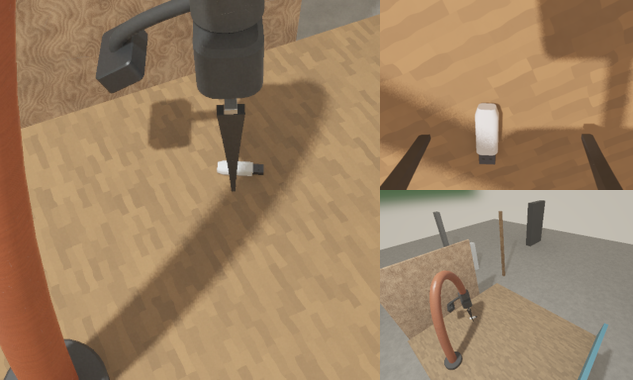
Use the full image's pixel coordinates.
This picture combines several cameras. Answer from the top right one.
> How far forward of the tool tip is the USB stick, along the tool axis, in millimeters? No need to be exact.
6
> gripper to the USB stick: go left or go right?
left
